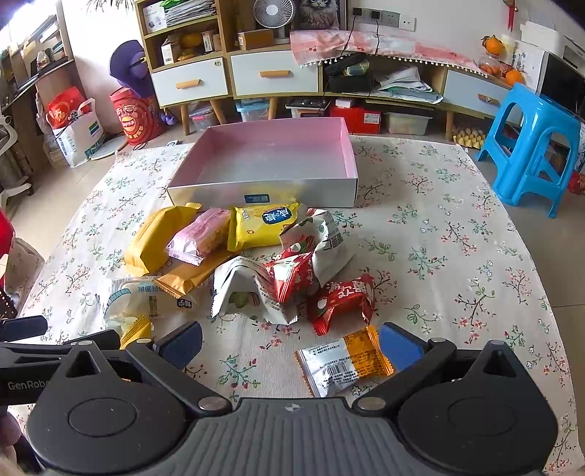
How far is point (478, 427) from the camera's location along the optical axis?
0.129ft

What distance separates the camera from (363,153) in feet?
1.412

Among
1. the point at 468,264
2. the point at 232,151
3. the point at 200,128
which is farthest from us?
the point at 200,128

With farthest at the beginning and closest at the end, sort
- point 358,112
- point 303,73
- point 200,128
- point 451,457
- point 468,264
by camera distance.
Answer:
point 200,128 > point 358,112 > point 303,73 > point 468,264 > point 451,457

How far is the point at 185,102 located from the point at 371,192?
1.115 meters

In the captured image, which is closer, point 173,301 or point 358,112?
point 173,301

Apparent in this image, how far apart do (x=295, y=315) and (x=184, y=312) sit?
0.413 ft

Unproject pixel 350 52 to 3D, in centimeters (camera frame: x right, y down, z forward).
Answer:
(22.4, -81.7, 82.9)

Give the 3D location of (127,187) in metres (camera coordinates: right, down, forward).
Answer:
(-0.313, -0.134, 0.429)

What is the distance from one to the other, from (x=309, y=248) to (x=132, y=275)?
8.56 inches

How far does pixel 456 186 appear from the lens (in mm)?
374

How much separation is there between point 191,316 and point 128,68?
1.360m

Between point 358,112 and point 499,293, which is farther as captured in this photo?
point 358,112

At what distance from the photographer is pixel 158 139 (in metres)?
1.234

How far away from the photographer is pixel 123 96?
1019 millimetres

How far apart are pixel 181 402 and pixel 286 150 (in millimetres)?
448

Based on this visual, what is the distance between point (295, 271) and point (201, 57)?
1.166m

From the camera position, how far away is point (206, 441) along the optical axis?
0.043 m

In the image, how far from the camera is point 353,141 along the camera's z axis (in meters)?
0.457

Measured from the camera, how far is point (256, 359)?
0.744 ft

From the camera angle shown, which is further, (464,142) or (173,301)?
(464,142)

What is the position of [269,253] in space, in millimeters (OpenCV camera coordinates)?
(-27, -6, 302)

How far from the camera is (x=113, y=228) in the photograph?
36.1 centimetres
